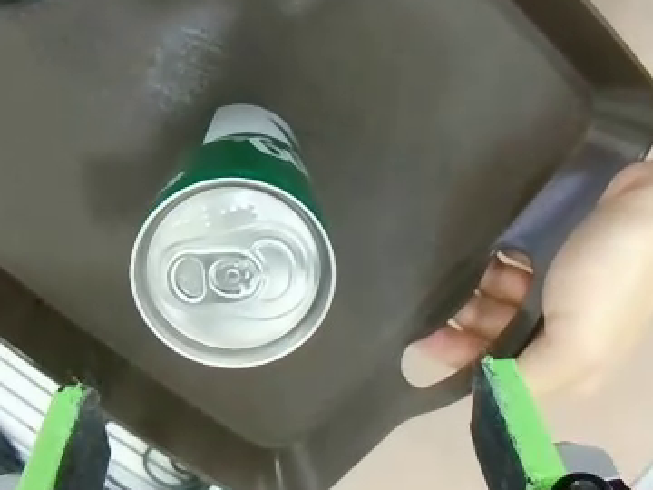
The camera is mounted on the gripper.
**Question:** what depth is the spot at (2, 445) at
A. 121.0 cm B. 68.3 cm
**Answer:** B

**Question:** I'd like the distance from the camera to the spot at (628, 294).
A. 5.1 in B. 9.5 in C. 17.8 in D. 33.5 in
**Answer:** B

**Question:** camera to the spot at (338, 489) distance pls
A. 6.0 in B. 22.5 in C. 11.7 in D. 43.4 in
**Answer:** B

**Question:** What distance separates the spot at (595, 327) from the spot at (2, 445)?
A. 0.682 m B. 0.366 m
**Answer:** A

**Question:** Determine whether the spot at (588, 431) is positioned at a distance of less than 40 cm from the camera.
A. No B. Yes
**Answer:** A

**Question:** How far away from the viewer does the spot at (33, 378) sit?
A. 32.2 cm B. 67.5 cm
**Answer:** B

